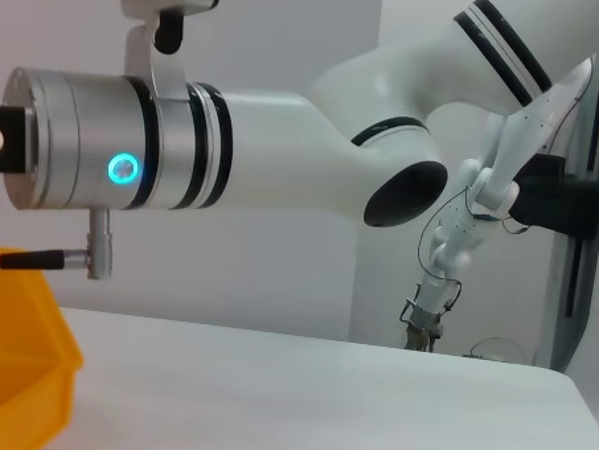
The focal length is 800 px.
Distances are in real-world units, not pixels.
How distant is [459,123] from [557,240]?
58.2 cm

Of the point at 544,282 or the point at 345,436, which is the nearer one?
the point at 345,436

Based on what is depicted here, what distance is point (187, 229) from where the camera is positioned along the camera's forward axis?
0.80 meters

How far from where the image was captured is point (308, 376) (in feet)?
2.12

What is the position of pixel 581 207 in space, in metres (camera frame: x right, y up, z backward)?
(0.661, 0.042, -1.883)

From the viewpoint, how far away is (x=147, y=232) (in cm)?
80.3

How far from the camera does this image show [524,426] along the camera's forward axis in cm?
58.1

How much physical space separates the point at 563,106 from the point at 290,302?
1148 mm

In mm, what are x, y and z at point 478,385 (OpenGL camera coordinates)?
(147, -133, -661)

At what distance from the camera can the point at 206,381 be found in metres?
0.62

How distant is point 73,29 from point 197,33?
0.12 meters

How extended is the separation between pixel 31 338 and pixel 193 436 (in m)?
0.12

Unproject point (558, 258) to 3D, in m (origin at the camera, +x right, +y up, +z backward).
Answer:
(0.659, -0.086, -2.039)

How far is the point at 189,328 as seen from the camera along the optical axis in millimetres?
753

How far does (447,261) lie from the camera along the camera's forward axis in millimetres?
1862

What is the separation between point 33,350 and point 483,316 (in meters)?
2.06

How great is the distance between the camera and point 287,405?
22.93 inches

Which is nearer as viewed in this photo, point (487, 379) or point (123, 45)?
point (487, 379)

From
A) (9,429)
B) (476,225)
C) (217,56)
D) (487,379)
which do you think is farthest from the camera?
(476,225)

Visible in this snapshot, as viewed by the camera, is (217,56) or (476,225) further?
(476,225)

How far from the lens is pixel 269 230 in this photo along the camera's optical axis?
79.3 centimetres

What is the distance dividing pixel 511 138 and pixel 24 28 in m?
1.22

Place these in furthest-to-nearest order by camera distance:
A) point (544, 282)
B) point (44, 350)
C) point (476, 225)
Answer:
point (544, 282)
point (476, 225)
point (44, 350)
